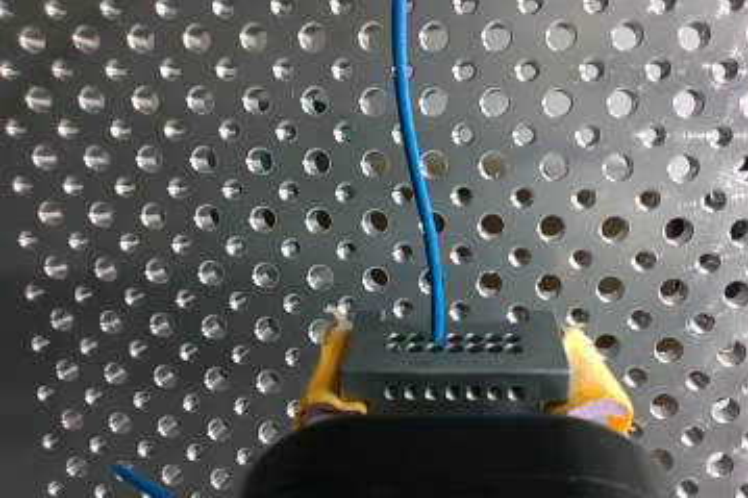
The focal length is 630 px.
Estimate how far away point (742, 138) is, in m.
0.20
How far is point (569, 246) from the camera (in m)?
0.21
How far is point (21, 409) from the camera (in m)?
0.25
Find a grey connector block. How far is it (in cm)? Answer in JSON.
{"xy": [494, 371], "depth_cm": 11.3}
